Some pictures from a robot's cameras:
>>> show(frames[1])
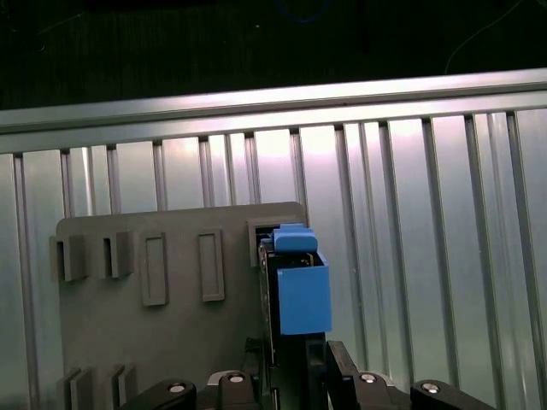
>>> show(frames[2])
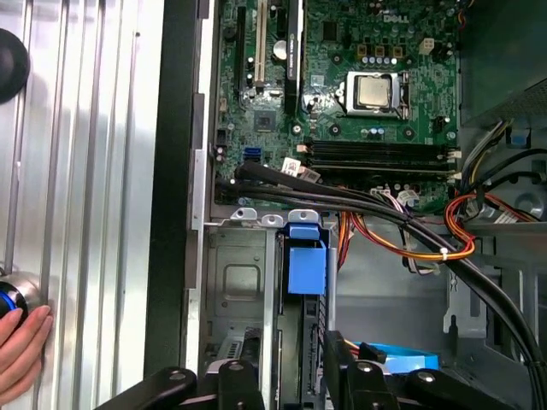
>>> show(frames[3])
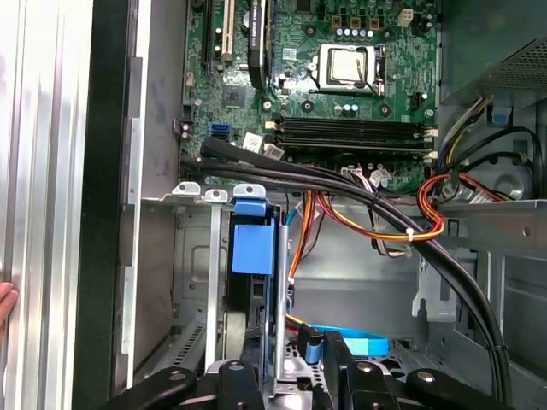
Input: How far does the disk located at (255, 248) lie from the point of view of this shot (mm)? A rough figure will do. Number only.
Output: 182
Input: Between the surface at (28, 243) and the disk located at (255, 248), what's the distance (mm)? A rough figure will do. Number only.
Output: 288
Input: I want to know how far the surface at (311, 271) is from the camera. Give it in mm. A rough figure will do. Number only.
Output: 338
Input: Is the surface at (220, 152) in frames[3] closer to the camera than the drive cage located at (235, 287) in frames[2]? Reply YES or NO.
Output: YES.
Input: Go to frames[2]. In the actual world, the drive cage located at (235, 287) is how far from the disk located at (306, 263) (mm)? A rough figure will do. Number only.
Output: 173
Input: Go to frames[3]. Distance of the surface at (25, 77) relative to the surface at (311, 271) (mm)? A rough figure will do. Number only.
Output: 353
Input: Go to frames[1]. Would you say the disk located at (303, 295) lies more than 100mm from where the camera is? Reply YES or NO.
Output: YES.
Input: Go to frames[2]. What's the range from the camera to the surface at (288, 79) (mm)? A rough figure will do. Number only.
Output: 276
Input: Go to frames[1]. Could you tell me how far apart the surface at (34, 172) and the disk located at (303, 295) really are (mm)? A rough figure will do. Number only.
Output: 271
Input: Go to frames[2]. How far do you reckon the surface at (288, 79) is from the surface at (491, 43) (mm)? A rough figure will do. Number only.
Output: 195
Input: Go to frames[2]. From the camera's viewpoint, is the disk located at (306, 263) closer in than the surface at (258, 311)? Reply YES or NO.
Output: YES.
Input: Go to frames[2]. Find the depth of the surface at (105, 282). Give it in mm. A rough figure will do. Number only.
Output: 351
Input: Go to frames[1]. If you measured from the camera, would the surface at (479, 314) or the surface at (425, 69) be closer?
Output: surface at (479, 314)
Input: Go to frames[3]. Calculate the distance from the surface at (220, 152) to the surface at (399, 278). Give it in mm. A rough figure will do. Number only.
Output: 217
